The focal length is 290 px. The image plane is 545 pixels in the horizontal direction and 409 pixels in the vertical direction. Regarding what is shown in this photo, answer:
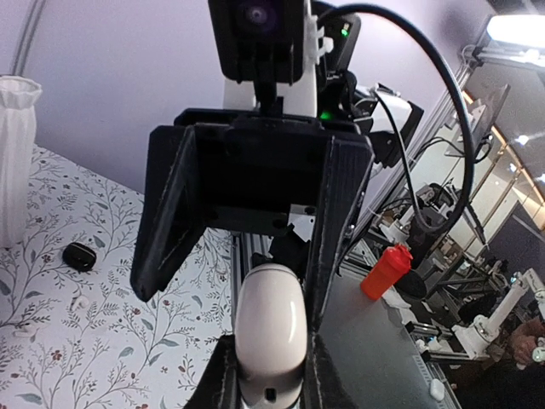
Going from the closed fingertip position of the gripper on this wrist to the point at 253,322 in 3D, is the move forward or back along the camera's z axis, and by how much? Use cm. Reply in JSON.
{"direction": "back", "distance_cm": 1.9}

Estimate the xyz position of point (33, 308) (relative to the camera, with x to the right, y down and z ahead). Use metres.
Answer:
(-0.309, 0.141, 0.275)

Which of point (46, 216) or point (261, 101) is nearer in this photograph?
point (261, 101)

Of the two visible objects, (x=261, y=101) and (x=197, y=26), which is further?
(x=197, y=26)

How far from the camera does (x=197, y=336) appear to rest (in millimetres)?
401

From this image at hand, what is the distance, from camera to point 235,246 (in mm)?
671

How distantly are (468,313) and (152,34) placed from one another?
3.08 m

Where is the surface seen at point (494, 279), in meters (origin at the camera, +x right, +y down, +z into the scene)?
(2.394, 0.837, 2.380)

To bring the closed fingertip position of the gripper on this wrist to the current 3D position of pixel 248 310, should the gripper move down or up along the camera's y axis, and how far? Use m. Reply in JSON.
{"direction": "up", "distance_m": 0.021}

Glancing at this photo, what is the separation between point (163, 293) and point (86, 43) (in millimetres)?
573

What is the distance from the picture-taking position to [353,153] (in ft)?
0.41

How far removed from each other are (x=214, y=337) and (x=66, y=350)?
0.22m

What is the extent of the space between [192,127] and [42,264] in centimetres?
38.5

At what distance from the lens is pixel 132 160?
2.139ft

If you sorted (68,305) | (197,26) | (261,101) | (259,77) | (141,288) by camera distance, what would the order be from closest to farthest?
(141,288), (259,77), (261,101), (68,305), (197,26)

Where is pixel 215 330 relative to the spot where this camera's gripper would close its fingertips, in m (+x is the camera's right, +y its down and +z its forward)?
(-0.088, 0.156, 0.336)

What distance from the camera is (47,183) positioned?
1.551 feet

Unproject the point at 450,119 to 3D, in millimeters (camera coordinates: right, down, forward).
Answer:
(498, -222, 671)

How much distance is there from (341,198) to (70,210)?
0.53 m

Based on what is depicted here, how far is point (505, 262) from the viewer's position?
101.78 inches

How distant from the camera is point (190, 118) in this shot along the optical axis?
151mm

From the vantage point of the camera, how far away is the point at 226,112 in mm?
152

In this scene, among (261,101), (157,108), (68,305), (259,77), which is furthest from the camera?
(157,108)

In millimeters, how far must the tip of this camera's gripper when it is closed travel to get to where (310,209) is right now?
84

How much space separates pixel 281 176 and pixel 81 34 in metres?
0.67

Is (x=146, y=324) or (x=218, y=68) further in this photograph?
(x=218, y=68)

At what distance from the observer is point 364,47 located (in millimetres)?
590
